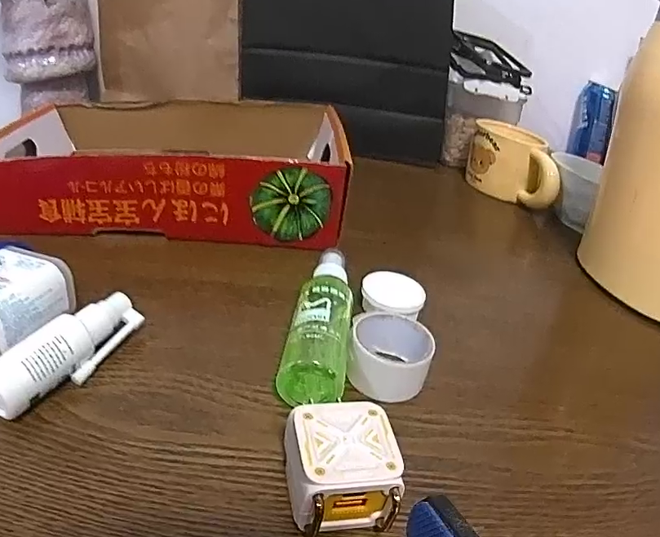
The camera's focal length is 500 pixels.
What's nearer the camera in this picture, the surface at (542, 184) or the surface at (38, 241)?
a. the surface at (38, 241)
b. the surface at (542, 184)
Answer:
a
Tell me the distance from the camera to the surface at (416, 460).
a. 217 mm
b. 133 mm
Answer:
a
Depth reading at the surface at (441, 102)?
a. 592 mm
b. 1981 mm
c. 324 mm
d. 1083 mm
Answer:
a
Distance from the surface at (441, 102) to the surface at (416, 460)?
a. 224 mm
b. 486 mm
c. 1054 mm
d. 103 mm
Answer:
b
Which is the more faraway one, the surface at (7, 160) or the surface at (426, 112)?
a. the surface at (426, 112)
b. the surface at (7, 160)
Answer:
a
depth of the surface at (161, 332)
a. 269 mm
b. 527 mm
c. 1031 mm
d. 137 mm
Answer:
a
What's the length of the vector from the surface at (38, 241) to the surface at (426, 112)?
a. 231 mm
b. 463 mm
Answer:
b
